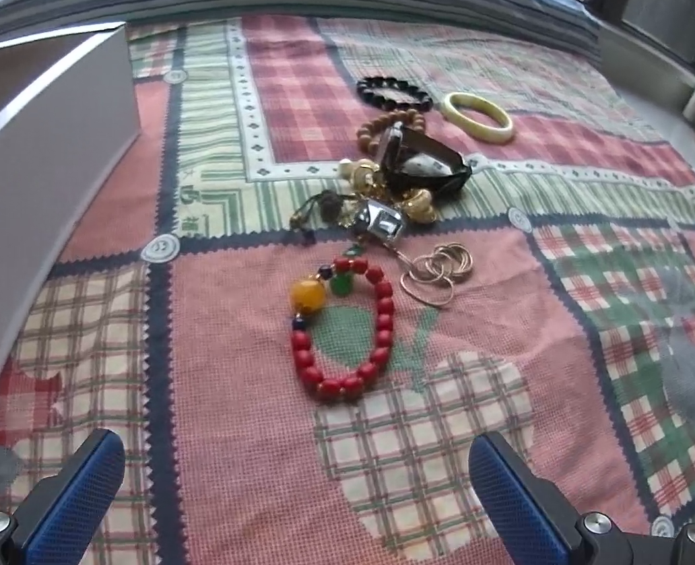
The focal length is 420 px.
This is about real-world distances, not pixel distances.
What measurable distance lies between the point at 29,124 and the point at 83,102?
5.7 centimetres

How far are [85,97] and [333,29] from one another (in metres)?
0.386

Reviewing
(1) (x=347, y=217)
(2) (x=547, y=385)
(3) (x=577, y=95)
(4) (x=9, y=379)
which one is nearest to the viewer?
(4) (x=9, y=379)

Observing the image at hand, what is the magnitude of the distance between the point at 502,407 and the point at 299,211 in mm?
164

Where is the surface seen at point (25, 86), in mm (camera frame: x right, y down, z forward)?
(-248, -166, 231)

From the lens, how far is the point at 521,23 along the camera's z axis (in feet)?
1.885

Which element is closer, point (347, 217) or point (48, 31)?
point (347, 217)

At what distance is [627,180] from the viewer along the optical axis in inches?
14.80

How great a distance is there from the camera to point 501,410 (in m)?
0.193

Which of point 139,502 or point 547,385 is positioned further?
point 547,385

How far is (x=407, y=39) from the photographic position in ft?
1.658

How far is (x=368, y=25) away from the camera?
0.506 metres

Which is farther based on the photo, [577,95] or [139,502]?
[577,95]

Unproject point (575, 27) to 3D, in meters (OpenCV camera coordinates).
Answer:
(0.450, -0.489, 0.596)

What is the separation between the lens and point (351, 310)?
0.718 ft

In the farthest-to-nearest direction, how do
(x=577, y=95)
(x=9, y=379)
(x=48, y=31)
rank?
(x=577, y=95)
(x=48, y=31)
(x=9, y=379)

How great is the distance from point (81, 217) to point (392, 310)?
0.670 ft

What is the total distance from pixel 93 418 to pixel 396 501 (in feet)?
0.457

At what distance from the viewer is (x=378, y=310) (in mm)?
216

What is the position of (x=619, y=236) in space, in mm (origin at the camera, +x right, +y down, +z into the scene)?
(240, -45, 308)

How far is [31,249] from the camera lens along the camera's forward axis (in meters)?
0.180

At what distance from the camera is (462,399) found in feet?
0.641

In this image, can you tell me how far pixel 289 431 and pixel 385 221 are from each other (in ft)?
0.454
